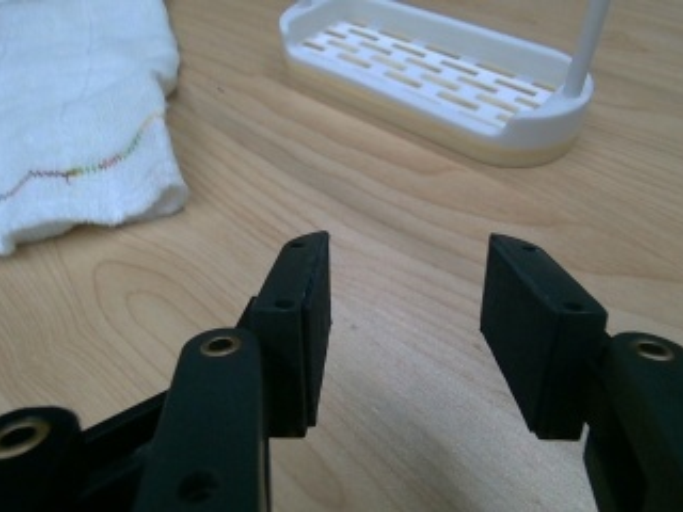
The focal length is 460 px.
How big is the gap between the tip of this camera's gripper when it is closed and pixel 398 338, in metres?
0.041

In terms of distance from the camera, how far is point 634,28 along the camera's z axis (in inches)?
10.85

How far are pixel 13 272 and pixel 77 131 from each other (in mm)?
70

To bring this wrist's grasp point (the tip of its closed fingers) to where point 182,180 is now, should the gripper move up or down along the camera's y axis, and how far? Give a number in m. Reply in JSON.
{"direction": "up", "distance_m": 0.039}

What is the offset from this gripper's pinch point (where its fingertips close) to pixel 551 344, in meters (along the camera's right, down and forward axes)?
(0.018, 0.006, -0.039)

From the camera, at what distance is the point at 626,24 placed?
28.0 centimetres

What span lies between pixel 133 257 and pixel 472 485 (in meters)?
0.140

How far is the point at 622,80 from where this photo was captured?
0.784ft

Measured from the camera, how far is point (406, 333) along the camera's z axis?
0.489 feet

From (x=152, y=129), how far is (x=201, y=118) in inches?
1.46

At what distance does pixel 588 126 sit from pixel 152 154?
7.77 inches

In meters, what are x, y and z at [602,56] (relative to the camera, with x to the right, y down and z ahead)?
(0.150, -0.115, 0.256)

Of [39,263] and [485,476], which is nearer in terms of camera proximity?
[485,476]

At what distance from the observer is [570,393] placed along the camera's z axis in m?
0.075

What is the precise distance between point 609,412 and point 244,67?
0.850ft

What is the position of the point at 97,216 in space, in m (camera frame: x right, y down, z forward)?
(-0.094, -0.015, 0.184)

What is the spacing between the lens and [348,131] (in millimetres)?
222

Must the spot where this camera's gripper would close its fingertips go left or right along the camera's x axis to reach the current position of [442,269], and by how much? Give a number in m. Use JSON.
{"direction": "right", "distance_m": 0.021}

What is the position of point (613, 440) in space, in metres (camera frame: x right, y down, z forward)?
(0.039, 0.027, 0.064)

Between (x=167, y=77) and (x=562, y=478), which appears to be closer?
(x=562, y=478)

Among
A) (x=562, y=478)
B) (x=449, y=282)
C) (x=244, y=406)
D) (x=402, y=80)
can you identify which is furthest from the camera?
(x=402, y=80)

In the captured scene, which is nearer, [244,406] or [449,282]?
[244,406]

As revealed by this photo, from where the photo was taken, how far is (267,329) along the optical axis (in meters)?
0.074

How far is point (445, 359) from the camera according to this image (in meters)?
0.143

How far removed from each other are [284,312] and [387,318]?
0.085m

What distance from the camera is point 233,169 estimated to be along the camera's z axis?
0.681ft

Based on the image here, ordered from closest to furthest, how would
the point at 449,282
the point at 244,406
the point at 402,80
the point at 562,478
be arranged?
the point at 244,406
the point at 562,478
the point at 449,282
the point at 402,80
